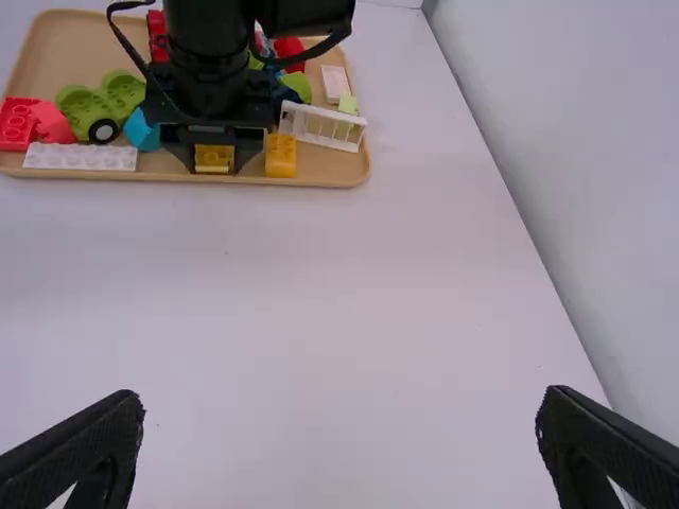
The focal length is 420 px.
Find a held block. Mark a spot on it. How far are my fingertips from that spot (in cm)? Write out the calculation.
Where the fingertips would meet: pixel (343, 411), depth ≈ 9.5 cm
Held block: pixel (215, 159), depth ≈ 41.3 cm
Ahead = object depth − fingertip depth = 41.3 − 9.5 = 31.8 cm
Right of the fingertips ≈ -12.5 cm
Down from the fingertips ≈ -13.4 cm
Straight-line distance = √(ahead² + right² + down²) = √(31.8² + (-12.5)² + (-13.4)²) = 36.7 cm
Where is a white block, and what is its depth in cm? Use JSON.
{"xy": [79, 157], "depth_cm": 39.4}
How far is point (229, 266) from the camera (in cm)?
38.5
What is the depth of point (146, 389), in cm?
31.6
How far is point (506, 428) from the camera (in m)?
0.362
